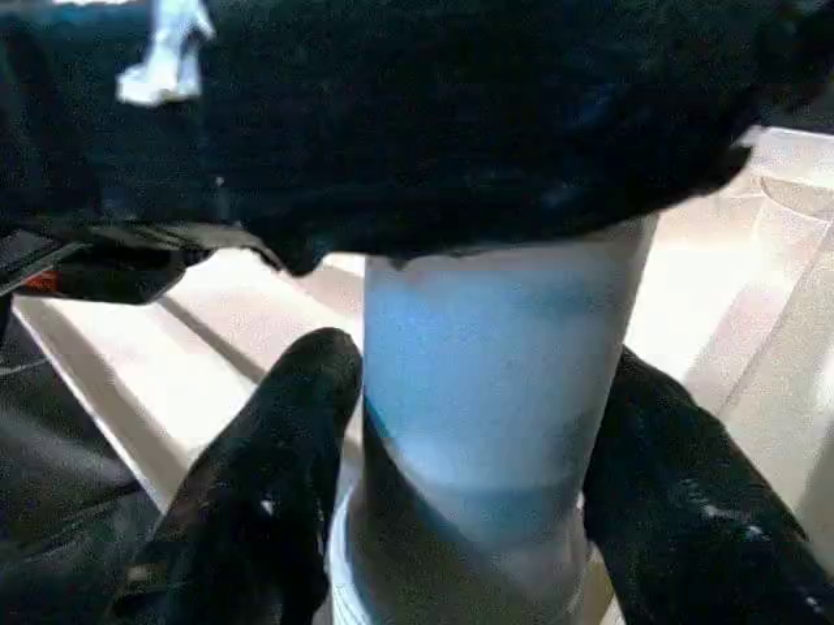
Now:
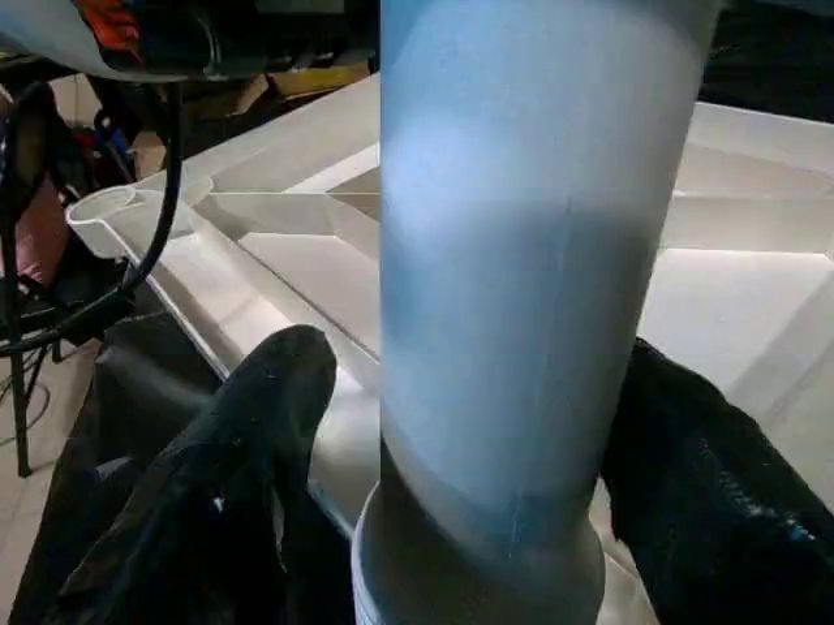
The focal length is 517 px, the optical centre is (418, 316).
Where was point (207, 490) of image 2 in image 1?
on the gripper
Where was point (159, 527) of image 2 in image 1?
on the gripper
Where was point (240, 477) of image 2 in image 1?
on the gripper
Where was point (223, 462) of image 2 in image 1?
on the gripper
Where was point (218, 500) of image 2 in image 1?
on the gripper
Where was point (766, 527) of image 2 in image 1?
on the gripper
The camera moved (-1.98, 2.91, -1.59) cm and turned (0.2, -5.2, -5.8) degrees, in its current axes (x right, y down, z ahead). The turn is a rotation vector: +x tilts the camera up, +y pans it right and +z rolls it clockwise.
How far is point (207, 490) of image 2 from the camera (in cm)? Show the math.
Match in image 1: it moves with the camera, so can't triangulate
Estimated depth ≈ 6.1 cm
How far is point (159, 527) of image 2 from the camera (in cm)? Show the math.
Match in image 1: it moves with the camera, so can't triangulate
Estimated depth ≈ 5.6 cm
